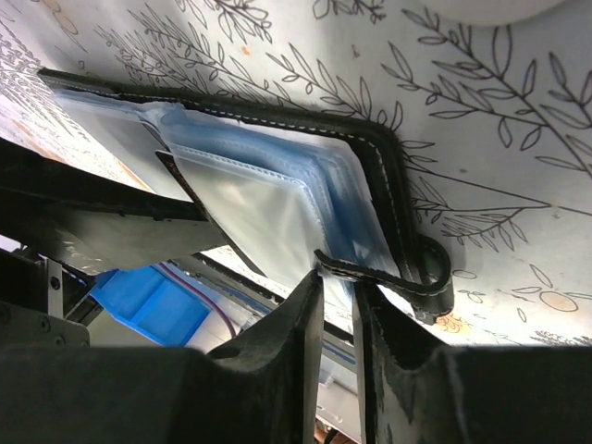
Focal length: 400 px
Relative to the gripper, the card holder at column 421, row 284 is on the right.
